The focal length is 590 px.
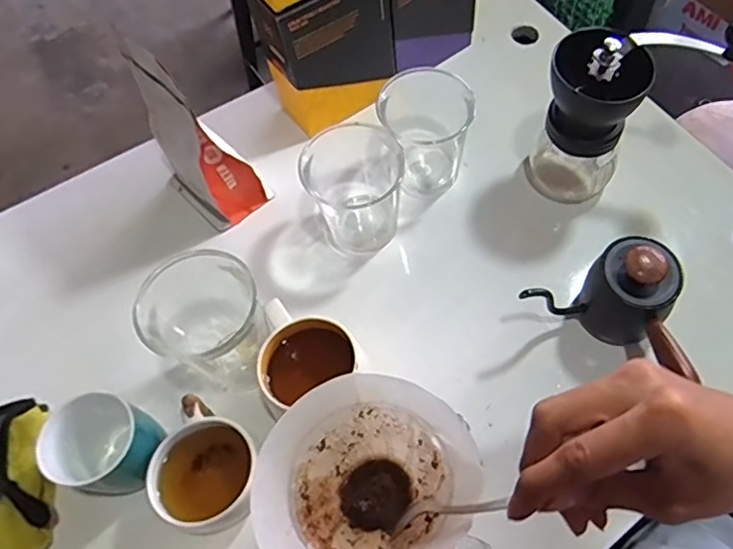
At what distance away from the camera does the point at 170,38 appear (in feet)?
6.25

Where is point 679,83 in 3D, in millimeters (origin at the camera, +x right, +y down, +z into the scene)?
(785, -478, 1366)

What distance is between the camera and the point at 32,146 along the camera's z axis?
5.908 feet

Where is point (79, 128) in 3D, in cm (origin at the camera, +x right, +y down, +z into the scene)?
(-78.7, -41.6, 182.0)

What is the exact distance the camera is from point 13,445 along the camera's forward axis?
517mm

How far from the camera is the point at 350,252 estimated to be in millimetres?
601

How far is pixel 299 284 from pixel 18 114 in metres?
1.59

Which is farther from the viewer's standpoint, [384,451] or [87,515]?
[87,515]

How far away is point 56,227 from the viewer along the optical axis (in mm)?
627

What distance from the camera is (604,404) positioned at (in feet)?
0.84

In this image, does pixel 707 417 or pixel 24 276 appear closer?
pixel 707 417

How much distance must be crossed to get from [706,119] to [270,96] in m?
0.64

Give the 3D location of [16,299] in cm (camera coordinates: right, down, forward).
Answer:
(-31.8, 2.3, 61.6)

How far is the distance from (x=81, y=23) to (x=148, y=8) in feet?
0.65

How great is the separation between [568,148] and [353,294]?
0.810 feet

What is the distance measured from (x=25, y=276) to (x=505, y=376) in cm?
46.1

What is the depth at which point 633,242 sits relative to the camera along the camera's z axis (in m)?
0.49

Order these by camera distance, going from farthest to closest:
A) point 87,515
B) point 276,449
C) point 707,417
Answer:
point 87,515 > point 276,449 > point 707,417

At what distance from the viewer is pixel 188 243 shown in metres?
0.62

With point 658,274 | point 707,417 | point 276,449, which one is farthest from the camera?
point 658,274

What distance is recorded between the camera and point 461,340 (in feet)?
1.80

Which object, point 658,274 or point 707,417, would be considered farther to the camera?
point 658,274

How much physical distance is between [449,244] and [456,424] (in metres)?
0.28
